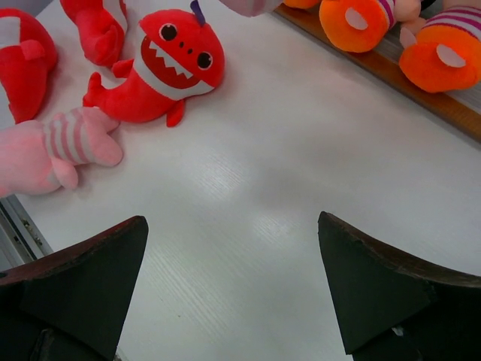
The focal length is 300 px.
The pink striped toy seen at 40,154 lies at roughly 40.5 cm from the camera.
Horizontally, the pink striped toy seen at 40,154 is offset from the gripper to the left.
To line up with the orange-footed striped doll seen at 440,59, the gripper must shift right.
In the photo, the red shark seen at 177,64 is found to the left of the gripper.
